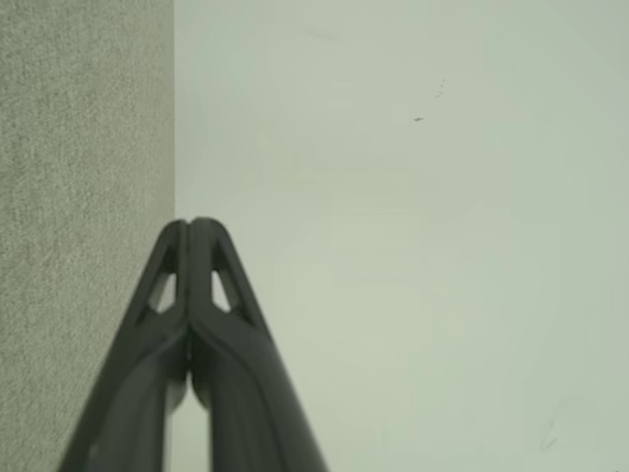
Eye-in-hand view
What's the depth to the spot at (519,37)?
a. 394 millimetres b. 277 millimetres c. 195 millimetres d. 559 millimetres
a
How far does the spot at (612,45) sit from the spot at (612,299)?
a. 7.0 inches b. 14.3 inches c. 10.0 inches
a
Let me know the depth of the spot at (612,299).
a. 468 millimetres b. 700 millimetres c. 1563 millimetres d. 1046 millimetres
a
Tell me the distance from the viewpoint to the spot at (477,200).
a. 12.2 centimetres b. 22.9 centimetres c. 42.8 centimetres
c
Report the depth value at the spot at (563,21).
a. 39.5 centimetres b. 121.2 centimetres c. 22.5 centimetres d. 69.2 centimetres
a
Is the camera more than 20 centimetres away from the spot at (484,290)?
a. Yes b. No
a
